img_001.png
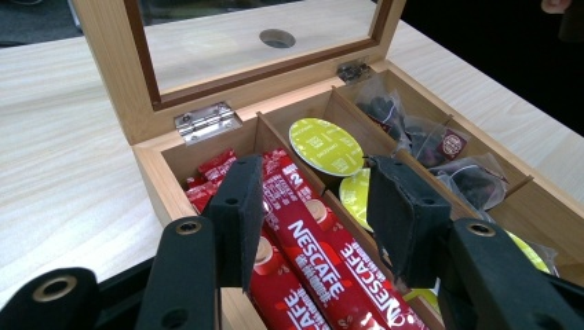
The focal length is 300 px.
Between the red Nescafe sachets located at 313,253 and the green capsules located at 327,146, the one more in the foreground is the red Nescafe sachets.
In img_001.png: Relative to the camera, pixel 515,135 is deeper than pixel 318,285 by 9.0 in.
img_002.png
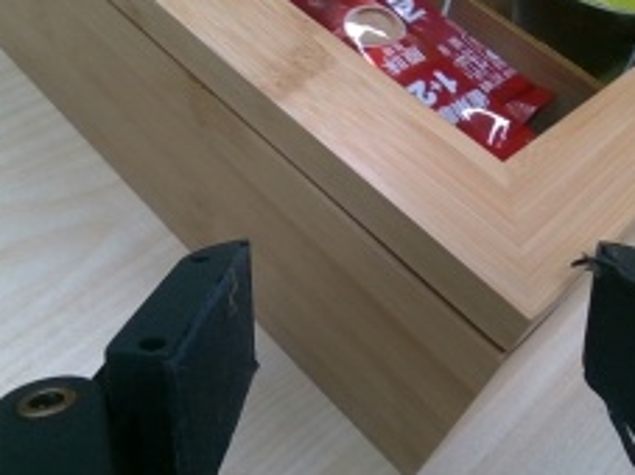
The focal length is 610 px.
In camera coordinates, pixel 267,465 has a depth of 6.3 in.
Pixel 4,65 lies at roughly 9.5 in from the camera.
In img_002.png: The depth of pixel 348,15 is 6.0 in.
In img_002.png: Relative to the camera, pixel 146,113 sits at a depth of 6.5 in.
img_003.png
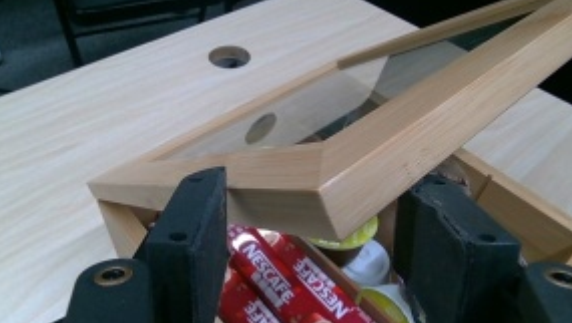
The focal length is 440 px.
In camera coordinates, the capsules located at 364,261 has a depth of 11.3 in.
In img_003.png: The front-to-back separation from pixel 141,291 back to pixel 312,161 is 1.4 in.
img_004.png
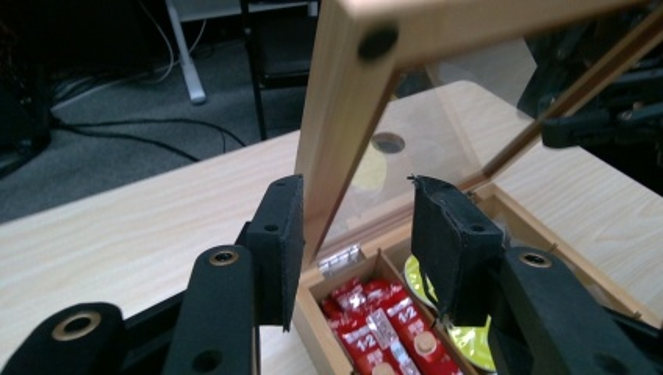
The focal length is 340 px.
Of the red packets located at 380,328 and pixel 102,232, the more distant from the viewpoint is pixel 102,232.
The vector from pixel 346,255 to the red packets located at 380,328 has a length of 2.5 in.
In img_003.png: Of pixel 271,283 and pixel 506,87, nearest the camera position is pixel 506,87.
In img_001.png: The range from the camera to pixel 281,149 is 7.5 in.
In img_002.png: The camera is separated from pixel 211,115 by 5.4 in.
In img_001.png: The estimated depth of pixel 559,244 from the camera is 8.3 in.
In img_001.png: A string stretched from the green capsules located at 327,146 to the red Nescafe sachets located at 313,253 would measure 2.9 in.
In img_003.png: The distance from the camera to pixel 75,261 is 12.5 in.
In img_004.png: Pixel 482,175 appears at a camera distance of 13.1 in.
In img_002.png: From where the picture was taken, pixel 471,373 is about 4.3 in away.
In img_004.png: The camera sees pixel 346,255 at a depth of 11.1 in.
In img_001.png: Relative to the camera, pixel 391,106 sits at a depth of 9.3 in.
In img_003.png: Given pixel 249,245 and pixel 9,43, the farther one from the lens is pixel 9,43.
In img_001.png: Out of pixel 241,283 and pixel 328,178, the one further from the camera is pixel 328,178.
